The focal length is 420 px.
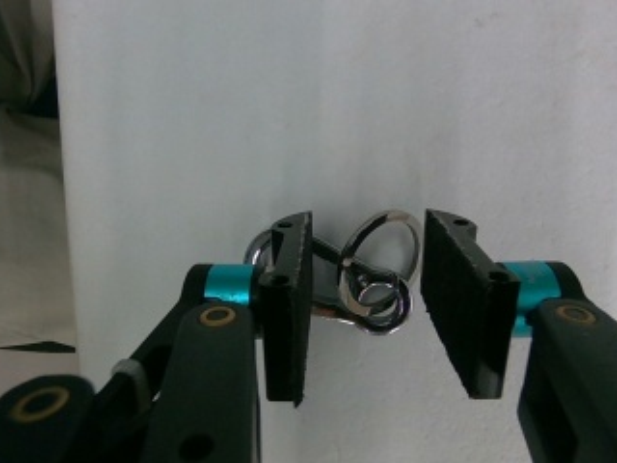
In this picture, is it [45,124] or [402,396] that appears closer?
[402,396]

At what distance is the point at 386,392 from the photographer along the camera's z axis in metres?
0.129

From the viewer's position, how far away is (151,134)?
126 mm

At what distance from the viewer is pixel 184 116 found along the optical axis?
4.94 inches

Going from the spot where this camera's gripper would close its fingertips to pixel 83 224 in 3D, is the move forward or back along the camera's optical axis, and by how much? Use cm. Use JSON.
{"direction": "forward", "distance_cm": 1.9}

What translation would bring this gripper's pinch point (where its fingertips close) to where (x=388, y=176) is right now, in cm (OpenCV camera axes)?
(1.0, -2.3, 1.1)

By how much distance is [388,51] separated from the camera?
0.120 metres

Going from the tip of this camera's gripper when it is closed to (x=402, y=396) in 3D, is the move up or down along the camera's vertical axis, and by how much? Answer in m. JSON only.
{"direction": "down", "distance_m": 0.045}

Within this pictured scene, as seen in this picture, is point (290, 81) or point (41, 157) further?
point (41, 157)

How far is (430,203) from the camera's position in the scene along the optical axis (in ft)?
0.405

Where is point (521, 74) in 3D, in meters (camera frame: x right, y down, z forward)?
(0.062, -0.046, 0.119)

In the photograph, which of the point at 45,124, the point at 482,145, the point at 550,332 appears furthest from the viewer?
the point at 45,124

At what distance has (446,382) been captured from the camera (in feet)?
0.418

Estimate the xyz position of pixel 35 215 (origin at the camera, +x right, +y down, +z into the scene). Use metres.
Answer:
(-0.175, -0.011, 0.275)

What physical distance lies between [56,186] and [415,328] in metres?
0.258

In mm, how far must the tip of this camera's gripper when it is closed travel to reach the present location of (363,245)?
14

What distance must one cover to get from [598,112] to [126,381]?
0.137 m

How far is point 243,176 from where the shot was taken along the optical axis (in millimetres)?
126

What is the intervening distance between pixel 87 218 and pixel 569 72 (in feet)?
0.491

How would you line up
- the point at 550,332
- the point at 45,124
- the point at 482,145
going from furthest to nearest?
the point at 45,124
the point at 482,145
the point at 550,332

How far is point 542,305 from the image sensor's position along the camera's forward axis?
6.9 centimetres

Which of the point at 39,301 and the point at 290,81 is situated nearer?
the point at 290,81

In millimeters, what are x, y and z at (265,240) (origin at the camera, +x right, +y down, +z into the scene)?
(-13, 3, 125)

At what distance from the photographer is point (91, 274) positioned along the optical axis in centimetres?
13.2

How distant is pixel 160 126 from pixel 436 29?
0.280 feet

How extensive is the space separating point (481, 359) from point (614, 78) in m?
0.099

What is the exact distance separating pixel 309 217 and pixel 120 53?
74mm
